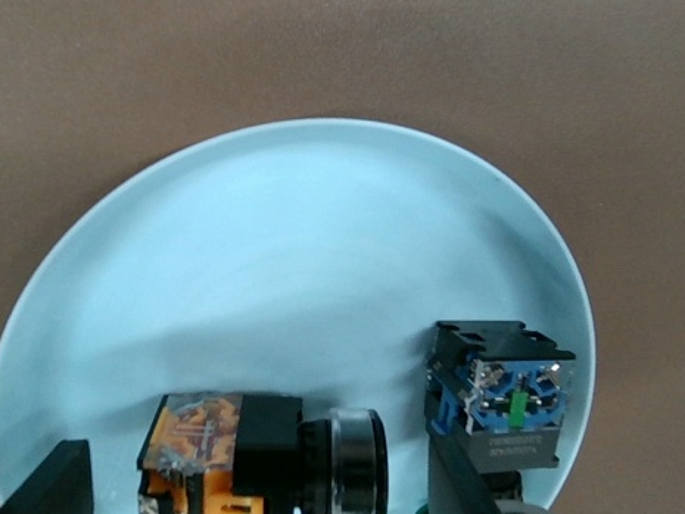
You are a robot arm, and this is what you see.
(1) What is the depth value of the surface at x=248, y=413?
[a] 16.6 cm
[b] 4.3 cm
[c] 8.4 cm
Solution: a
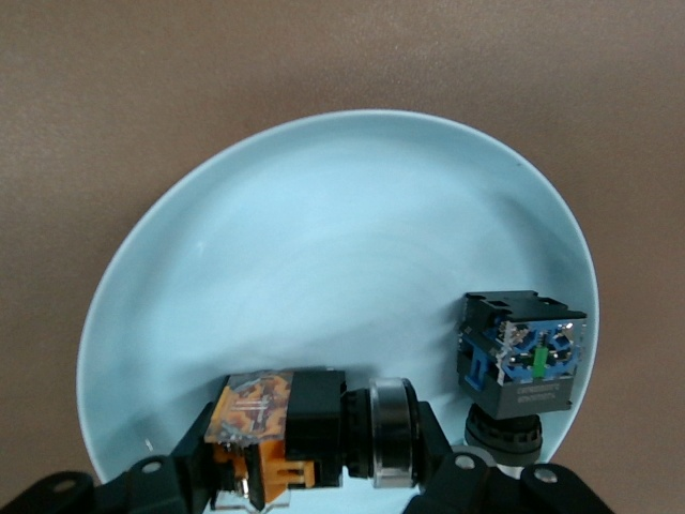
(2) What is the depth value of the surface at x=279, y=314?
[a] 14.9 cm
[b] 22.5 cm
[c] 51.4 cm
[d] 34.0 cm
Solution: a
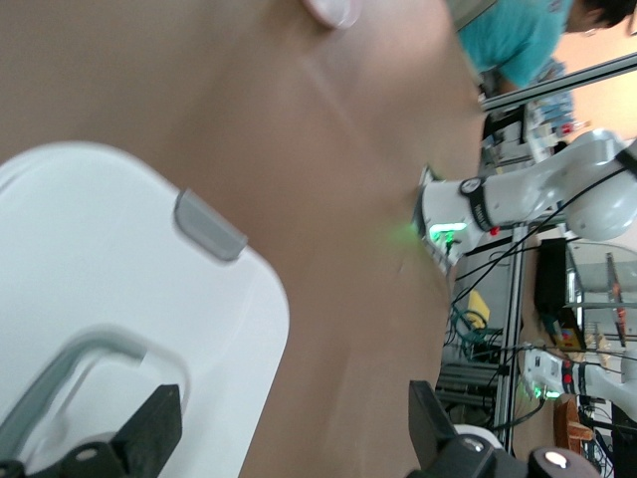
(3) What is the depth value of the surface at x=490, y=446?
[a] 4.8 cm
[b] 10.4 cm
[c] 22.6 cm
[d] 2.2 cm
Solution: b
